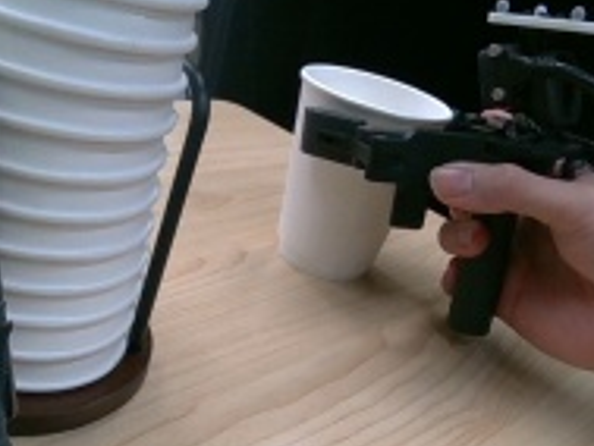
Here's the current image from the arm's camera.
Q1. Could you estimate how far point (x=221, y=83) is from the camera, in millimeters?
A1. I'd estimate 1654 millimeters.

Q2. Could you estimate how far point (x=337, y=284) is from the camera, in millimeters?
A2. I'd estimate 413 millimeters.

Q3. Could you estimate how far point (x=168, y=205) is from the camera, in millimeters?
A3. I'd estimate 258 millimeters.

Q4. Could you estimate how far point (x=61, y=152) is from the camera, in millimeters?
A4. I'd estimate 205 millimeters.

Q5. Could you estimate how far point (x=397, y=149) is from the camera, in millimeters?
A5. I'd estimate 324 millimeters.

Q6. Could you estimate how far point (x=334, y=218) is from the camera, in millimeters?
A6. I'd estimate 395 millimeters.

